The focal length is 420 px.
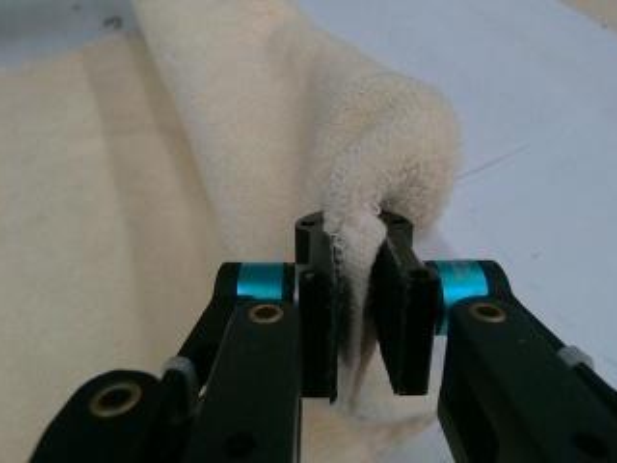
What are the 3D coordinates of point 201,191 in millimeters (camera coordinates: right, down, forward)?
(-62, -23, 243)

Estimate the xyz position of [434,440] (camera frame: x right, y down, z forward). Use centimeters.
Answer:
(5.0, 8.3, 16.6)

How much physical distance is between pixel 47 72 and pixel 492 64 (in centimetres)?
33.5

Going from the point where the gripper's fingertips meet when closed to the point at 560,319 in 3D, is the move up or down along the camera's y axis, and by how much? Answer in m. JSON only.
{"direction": "down", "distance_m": 0.034}

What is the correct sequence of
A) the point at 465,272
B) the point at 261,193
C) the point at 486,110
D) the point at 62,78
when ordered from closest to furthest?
the point at 465,272
the point at 261,193
the point at 486,110
the point at 62,78

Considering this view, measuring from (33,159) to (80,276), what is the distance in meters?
0.105

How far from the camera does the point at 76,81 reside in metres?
0.313

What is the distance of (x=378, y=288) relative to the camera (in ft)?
0.308

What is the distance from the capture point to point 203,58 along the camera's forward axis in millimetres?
214

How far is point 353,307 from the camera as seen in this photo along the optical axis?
0.319ft

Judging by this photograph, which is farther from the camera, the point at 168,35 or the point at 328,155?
the point at 168,35

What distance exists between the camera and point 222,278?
3.40 inches

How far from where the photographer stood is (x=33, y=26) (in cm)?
36.4

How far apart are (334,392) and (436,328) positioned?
0.024 metres

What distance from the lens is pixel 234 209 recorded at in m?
0.190

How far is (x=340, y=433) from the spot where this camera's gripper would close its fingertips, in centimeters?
9.3

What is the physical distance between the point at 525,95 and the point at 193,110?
21.5 centimetres

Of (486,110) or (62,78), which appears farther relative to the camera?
(62,78)

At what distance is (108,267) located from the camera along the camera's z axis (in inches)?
8.56

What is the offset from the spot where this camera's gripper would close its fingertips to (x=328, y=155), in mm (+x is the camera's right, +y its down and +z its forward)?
(-1, -33, 36)

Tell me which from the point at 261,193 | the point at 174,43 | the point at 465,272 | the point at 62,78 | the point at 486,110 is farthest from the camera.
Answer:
the point at 62,78

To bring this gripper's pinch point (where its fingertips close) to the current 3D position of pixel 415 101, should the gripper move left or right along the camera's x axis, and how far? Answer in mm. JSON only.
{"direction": "right", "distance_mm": 24}

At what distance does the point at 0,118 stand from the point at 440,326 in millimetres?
337

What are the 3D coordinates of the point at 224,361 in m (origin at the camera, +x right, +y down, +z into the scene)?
(-0.012, 0.018, 0.059)

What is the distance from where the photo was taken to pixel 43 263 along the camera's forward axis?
22.0 cm
